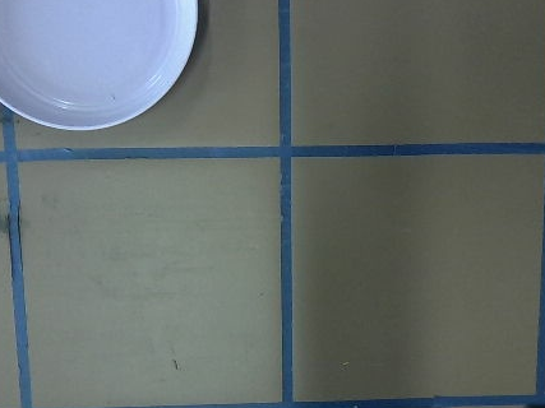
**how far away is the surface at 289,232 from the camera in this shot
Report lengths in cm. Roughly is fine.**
53

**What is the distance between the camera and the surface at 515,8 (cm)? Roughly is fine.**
51

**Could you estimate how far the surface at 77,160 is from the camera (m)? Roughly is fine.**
0.52

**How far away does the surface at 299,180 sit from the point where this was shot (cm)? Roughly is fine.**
53

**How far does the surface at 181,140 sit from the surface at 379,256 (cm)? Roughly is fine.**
21

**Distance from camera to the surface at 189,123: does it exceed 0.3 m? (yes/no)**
Yes.

